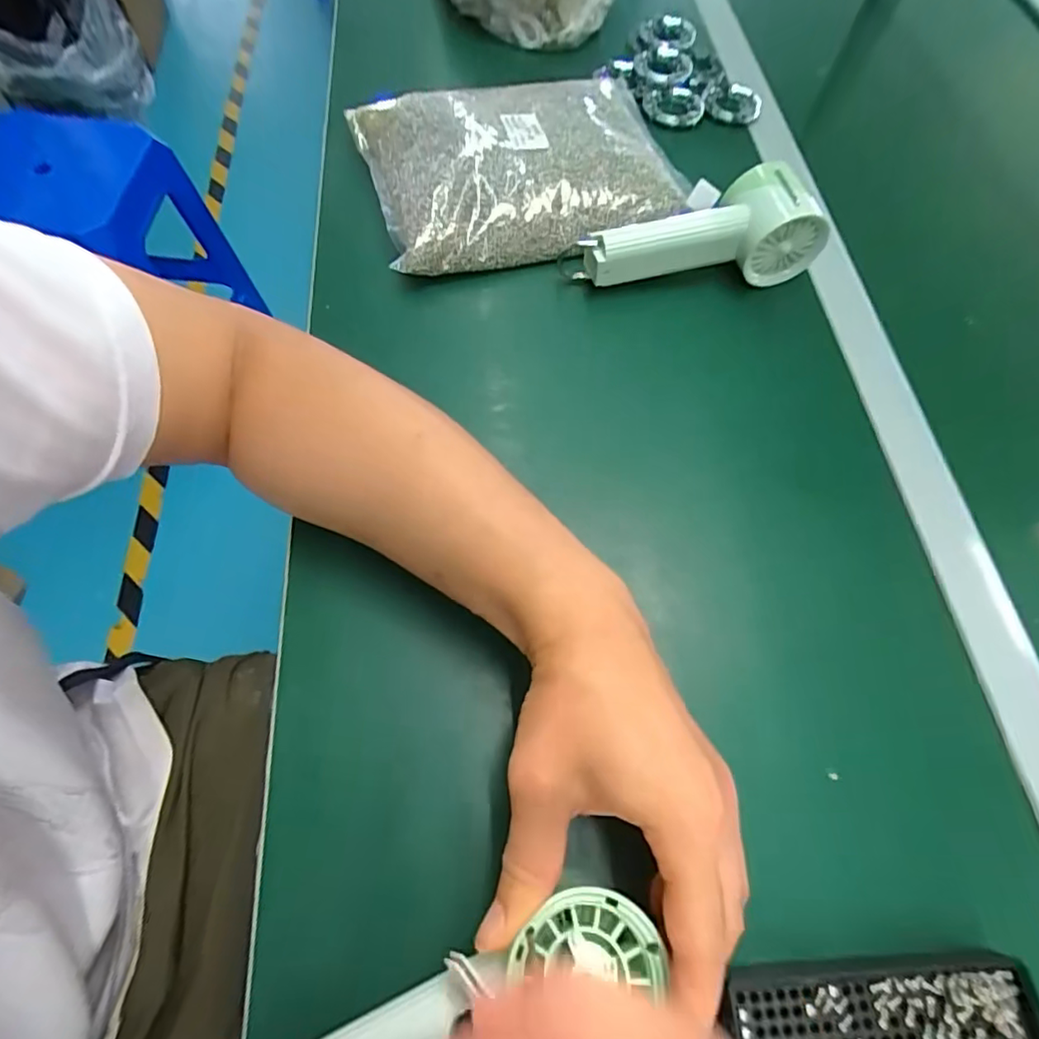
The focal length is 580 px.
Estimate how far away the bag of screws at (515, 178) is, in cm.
46.1
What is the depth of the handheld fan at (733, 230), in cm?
42.4
